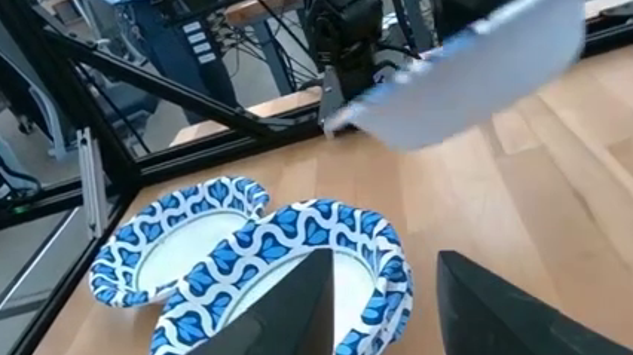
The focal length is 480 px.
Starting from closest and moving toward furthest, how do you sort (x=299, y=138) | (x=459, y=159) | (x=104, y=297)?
1. (x=104, y=297)
2. (x=459, y=159)
3. (x=299, y=138)

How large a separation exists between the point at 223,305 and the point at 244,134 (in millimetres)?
366

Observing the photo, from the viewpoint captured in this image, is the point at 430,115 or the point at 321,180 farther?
the point at 321,180

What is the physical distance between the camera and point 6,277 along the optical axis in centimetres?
255.2

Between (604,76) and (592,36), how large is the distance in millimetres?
78

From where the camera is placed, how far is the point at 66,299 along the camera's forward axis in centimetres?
53.6

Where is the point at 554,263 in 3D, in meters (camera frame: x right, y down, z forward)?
(0.173, 0.062, 0.332)

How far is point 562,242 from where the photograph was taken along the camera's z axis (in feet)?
1.13

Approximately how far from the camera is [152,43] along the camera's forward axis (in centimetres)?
187.8

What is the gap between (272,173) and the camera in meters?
0.62

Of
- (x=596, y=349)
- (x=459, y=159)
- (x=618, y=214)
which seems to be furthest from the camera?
(x=459, y=159)

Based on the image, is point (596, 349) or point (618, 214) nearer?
point (596, 349)

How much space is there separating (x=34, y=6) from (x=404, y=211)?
49.2 centimetres

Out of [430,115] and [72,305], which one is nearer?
[430,115]

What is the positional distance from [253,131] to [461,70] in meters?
0.43

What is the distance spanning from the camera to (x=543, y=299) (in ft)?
1.02

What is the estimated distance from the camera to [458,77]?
0.870 feet

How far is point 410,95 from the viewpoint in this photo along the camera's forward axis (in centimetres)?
27.8

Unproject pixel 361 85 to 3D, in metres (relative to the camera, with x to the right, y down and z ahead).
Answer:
(0.059, -0.118, 0.615)

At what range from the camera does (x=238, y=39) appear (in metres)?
2.01

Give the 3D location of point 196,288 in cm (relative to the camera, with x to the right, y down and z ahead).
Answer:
(-9.1, 8.6, 36.9)

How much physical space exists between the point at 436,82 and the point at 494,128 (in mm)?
279

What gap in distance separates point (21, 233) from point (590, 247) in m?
3.32
